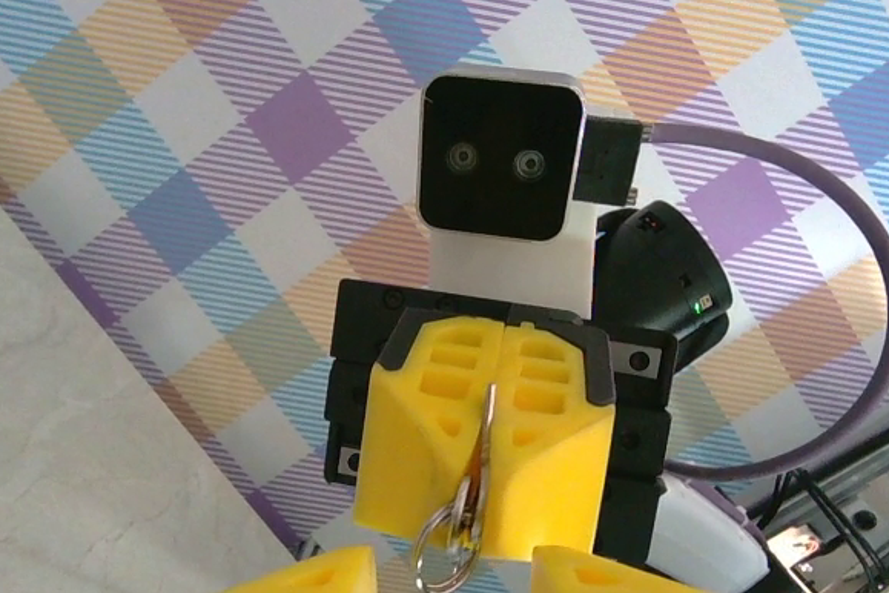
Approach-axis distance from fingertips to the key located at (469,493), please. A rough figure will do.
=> I'd say 0.01 m.
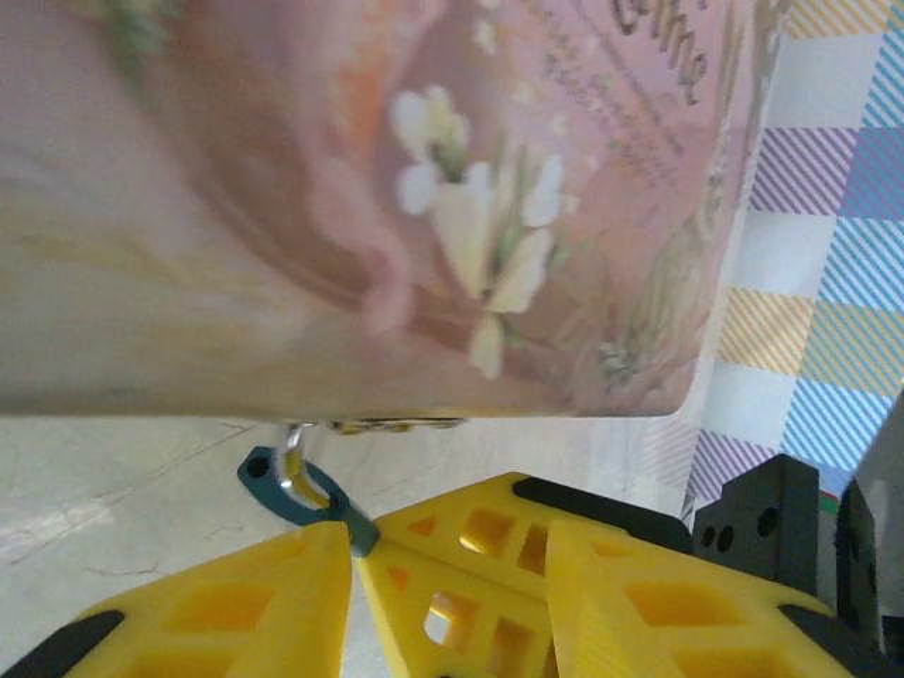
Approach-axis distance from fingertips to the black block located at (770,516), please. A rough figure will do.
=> I'd say 0.02 m.
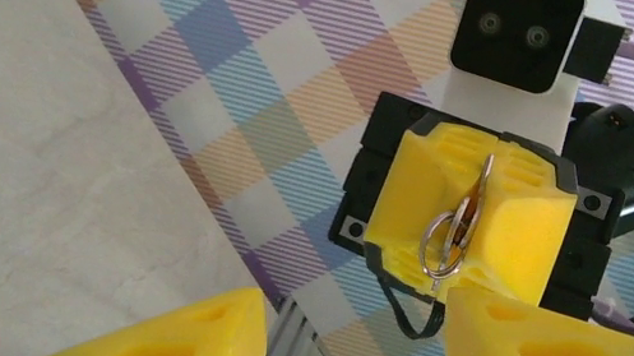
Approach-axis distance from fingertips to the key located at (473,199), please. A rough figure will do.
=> I'd say 0.03 m.
